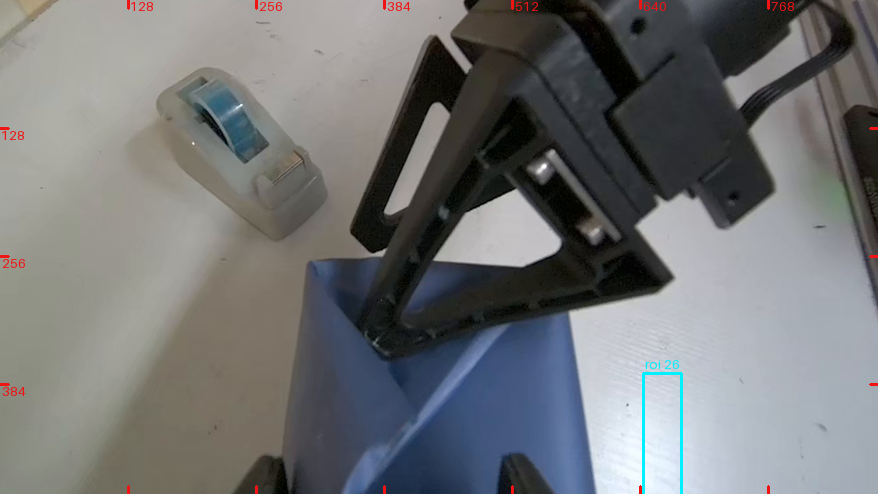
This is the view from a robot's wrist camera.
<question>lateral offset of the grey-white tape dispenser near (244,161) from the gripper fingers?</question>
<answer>98 millimeters to the left</answer>
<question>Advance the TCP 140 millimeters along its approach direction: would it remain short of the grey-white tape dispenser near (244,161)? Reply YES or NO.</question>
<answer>YES</answer>
